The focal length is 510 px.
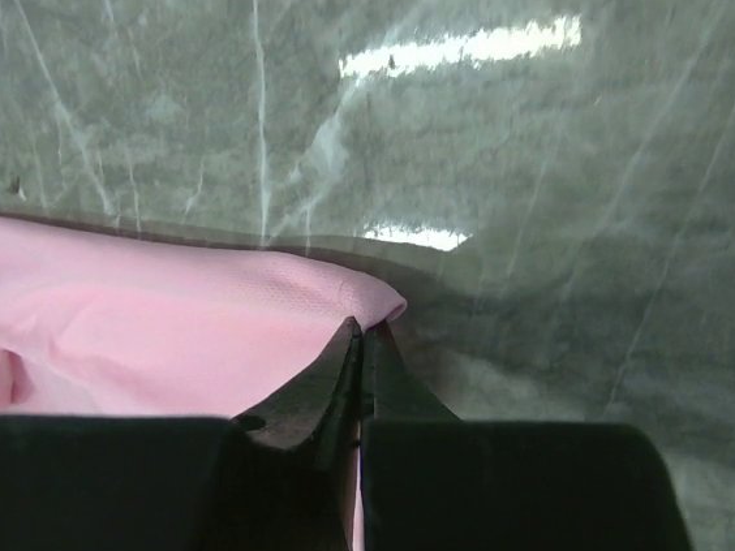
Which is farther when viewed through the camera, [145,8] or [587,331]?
[145,8]

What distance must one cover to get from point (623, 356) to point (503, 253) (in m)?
0.037

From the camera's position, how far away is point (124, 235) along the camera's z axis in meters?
0.239

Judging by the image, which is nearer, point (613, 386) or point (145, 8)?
point (613, 386)

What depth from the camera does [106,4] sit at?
0.601ft

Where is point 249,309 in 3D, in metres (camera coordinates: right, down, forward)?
(-0.042, 0.012, 0.186)

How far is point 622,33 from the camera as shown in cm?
9.4

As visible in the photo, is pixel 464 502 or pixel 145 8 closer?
pixel 464 502

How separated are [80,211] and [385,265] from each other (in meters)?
0.183

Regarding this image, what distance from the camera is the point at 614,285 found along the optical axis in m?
0.114

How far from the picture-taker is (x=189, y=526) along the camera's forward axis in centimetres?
3.0

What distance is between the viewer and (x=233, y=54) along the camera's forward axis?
155 millimetres

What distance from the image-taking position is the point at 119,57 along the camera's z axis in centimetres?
19.0

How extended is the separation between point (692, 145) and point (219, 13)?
5.23 inches

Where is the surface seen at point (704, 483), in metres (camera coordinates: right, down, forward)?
(0.080, 0.050, 0.119)

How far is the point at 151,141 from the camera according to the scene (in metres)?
0.198

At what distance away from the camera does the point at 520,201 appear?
0.392 ft

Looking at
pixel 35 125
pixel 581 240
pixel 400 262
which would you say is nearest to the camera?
pixel 581 240

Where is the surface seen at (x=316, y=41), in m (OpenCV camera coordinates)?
(-0.014, -0.063, 0.136)

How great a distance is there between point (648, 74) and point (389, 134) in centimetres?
6.2

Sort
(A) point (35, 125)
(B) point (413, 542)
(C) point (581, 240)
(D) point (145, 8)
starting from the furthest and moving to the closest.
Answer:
(A) point (35, 125)
(D) point (145, 8)
(C) point (581, 240)
(B) point (413, 542)

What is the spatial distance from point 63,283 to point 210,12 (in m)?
0.183

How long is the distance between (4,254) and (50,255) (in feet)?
0.187
